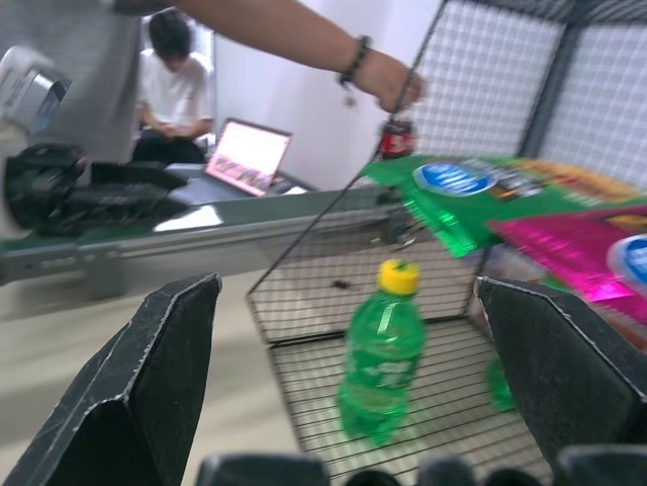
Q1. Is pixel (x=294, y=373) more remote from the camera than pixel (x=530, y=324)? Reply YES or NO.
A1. YES.

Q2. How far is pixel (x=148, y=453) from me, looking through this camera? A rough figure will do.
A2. 6 centimetres.

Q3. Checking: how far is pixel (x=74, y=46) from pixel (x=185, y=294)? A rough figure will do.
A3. 65 centimetres.

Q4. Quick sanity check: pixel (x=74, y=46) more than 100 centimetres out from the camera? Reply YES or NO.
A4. NO.

